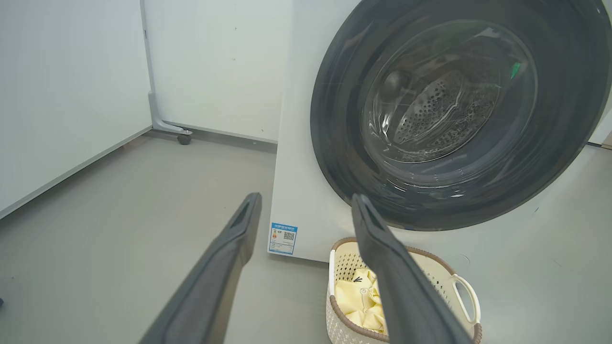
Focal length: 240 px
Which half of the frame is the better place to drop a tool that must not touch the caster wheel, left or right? Right.
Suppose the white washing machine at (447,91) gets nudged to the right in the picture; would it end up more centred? No.
